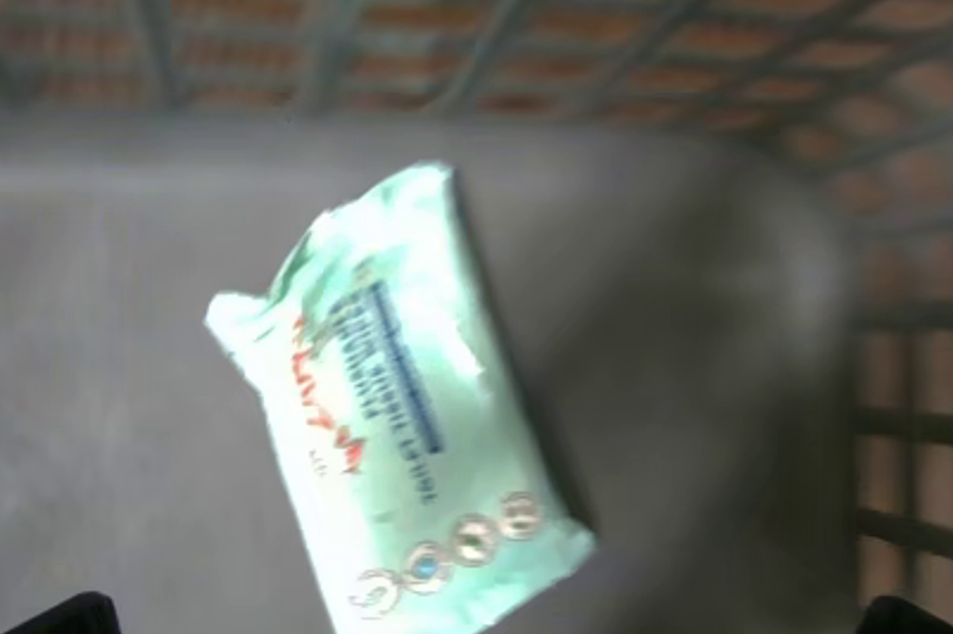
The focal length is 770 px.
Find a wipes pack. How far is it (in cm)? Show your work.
Location: (398, 426)
Endpoints: (282, 475), (518, 385)
Size in pixels = sqrt((518 - 282)^2 + (475 - 385)^2) = 253 px
Real size ≈ 7.4 cm
Depth = focal length * real size / size in pixels = 770 * 7.4 / 253 = 22.5 cm
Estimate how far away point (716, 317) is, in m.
0.260
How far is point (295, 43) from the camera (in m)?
0.168
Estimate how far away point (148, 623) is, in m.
0.215
